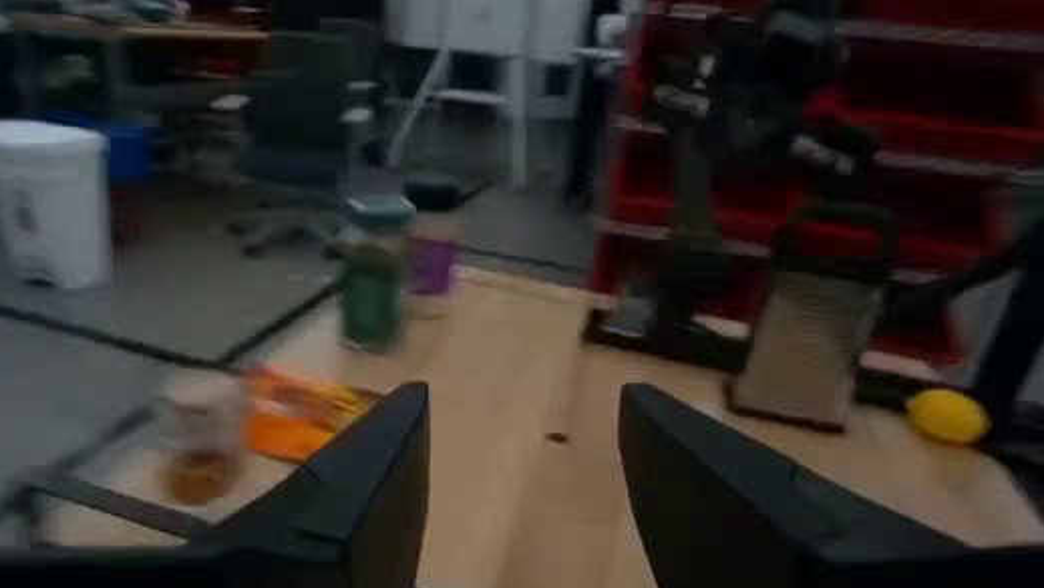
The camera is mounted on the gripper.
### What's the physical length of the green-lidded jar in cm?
11.1 centimetres

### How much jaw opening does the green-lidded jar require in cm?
4.2 centimetres

